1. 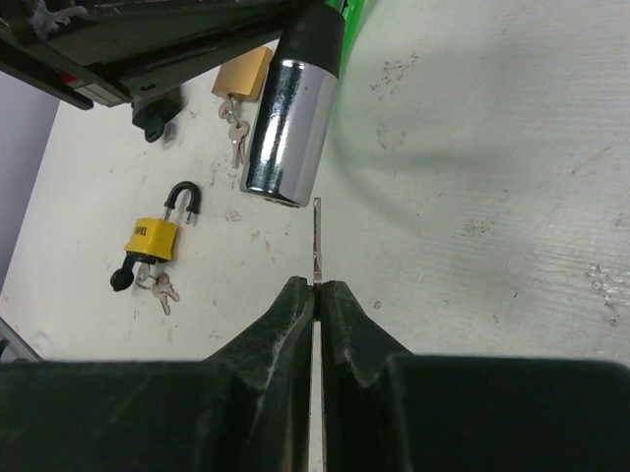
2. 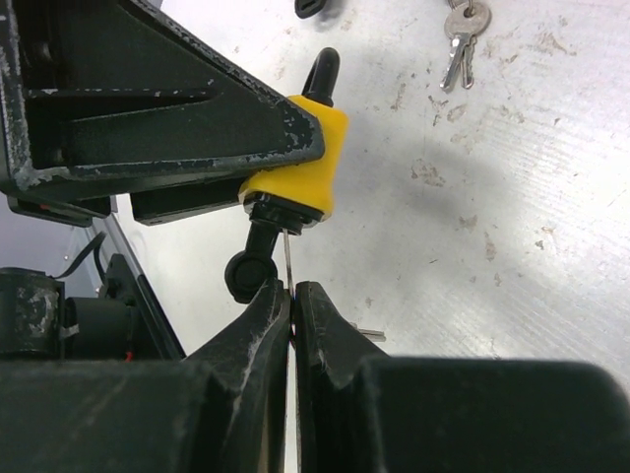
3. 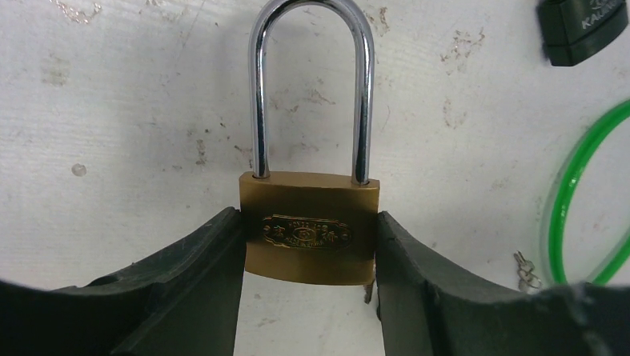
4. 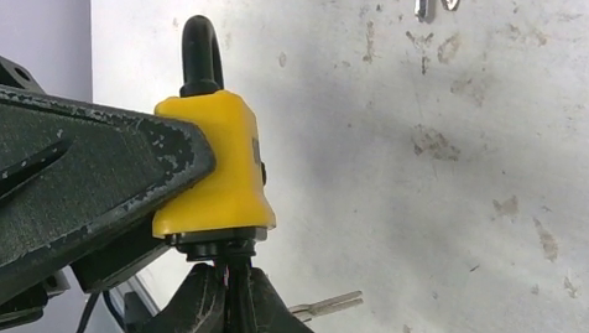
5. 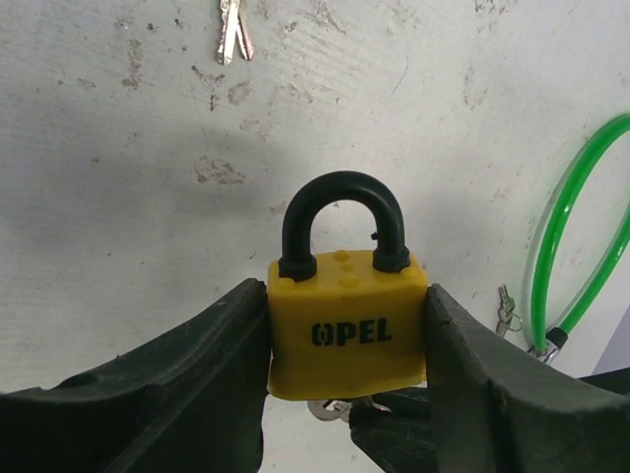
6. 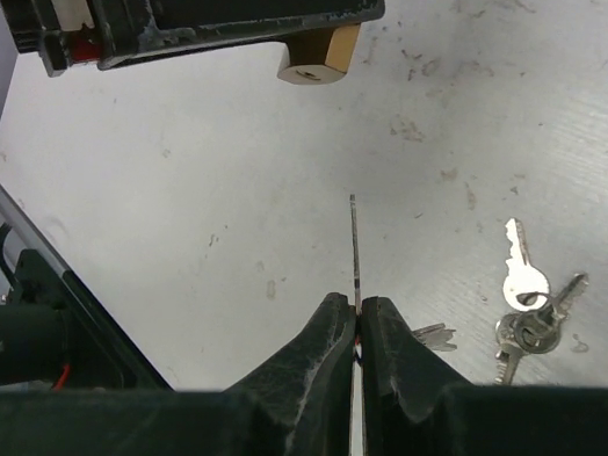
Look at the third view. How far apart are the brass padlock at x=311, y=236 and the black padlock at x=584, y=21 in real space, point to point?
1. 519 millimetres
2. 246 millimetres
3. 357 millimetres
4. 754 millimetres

2

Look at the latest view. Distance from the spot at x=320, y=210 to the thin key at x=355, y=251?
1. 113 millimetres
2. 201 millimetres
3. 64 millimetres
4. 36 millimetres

4

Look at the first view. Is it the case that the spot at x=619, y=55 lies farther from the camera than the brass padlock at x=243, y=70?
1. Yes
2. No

2

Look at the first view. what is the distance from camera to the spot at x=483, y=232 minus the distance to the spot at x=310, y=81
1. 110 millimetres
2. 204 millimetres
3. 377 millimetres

1

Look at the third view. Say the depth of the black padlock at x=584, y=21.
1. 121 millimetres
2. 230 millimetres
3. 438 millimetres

2

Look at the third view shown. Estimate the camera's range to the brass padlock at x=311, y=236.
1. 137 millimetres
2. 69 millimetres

1

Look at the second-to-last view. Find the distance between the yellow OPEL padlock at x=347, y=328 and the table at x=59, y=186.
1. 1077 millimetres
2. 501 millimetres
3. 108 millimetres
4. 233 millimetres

3

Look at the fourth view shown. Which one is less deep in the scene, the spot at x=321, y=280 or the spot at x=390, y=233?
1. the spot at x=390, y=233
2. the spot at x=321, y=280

1

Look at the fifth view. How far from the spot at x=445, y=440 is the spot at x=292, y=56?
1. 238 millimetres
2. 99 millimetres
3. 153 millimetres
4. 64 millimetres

3

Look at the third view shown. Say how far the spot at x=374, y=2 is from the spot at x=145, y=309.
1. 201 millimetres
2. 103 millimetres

1

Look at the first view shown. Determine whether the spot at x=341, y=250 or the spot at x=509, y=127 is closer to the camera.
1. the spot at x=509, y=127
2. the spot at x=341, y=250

1

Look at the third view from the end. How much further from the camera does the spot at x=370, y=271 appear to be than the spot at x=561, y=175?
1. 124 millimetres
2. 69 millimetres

2

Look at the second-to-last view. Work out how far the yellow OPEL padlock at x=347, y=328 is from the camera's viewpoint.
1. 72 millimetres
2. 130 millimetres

2

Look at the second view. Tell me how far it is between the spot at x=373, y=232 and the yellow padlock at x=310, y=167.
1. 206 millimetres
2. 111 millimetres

2

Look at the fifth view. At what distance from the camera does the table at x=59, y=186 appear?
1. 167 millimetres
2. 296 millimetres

1

